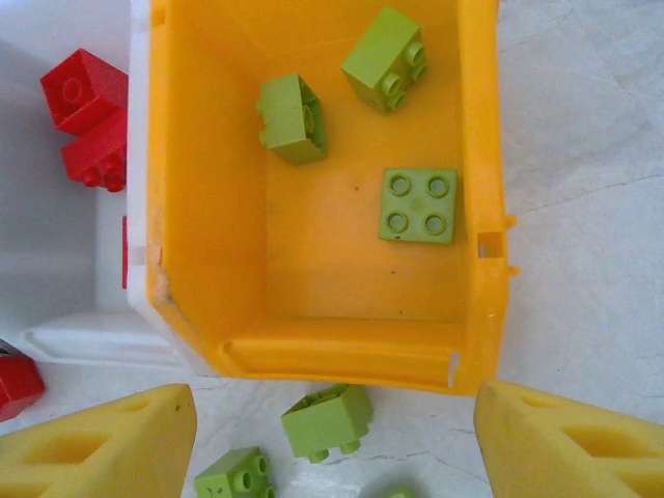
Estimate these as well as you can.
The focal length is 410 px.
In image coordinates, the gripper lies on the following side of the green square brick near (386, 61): left.
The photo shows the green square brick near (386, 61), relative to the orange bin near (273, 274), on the right.
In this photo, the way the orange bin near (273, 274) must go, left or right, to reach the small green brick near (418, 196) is right.
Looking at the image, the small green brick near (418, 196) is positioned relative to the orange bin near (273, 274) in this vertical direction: up.
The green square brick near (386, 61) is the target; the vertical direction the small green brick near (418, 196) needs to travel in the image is up.
